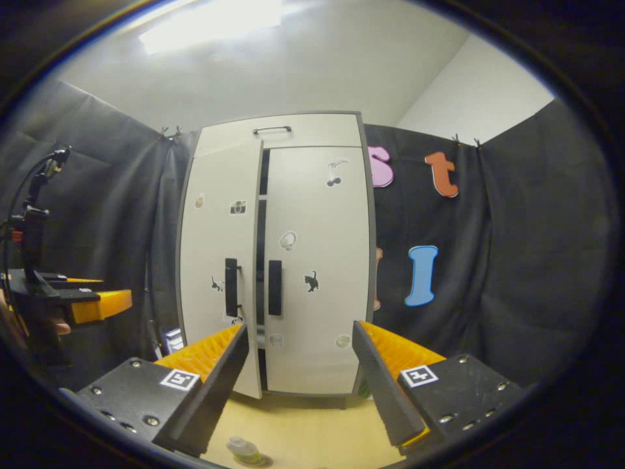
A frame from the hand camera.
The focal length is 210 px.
**Question:** Which is farther away in this picture, the spot at x=332, y=240 or the spot at x=458, y=326?
**Answer:** The spot at x=458, y=326

**Question:** How far does the camera sit from the spot at x=219, y=354?
**Answer:** 9.4 centimetres

**Question:** Is the spot at x=153, y=318 nearer to the camera than the spot at x=256, y=83, or the other way round?
**Answer:** The spot at x=153, y=318

**Question:** Between the spot at x=270, y=216 and the spot at x=181, y=99, which is nearer the lens?
**Answer:** The spot at x=270, y=216

